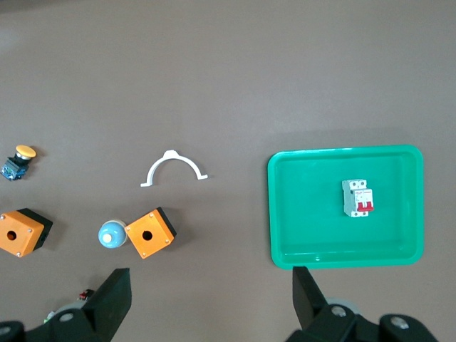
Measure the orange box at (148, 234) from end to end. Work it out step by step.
Real size ≈ 8.7 cm
Edges: (133, 244), (169, 222)
Size in the image = √((169 − 133)² + (244 − 222)²) = 42 px
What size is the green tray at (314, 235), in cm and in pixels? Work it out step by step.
Real size ≈ 33.5 cm
Edges: (269, 211), (423, 204)
Size in the image = √((423 − 269)² + (211 − 204)²) = 154 px
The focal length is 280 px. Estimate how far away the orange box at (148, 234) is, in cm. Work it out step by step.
Distance = focal length × real size ÷ size in the image = 280 × 8.7 ÷ 42 = 58.0 cm
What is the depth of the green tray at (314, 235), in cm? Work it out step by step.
Distance = focal length × real size ÷ size in the image = 280 × 33.5 ÷ 154 = 60.9 cm
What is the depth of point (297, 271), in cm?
14.1
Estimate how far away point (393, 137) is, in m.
0.611
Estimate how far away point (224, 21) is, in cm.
60.4
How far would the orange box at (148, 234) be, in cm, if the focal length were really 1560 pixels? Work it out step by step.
Distance = focal length × real size ÷ size in the image = 1560 × 8.7 ÷ 42 = 323.1 cm
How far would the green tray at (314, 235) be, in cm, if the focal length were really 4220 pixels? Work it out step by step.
Distance = focal length × real size ÷ size in the image = 4220 × 33.5 ÷ 154 = 918.0 cm
